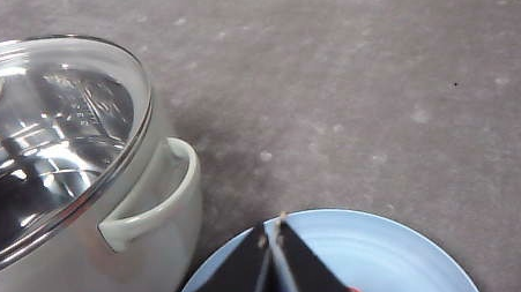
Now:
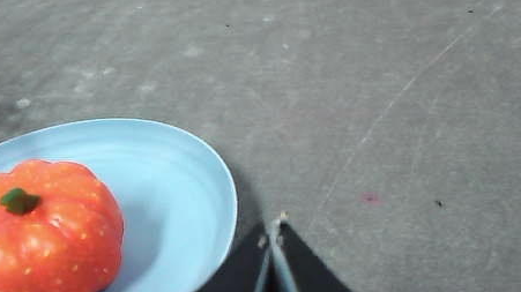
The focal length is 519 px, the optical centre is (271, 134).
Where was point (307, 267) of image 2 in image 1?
on the gripper
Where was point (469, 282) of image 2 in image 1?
out of view
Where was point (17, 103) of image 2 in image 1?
[260, 155]
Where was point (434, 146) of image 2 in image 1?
out of view
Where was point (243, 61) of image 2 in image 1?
[477, 139]
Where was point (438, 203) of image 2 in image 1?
out of view
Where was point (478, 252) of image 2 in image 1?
out of view
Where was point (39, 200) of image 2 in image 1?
out of view
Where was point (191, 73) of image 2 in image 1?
[422, 146]
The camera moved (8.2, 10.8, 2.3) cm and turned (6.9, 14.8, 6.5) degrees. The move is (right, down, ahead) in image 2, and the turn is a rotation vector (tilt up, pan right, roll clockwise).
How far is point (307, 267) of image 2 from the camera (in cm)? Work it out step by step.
In image 1: it moves with the camera, so can't triangulate
Depth by eye ≈ 10.2 cm
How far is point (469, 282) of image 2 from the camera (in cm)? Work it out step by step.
In image 1: out of view, so can't triangulate
Depth by eye ≈ 24.5 cm
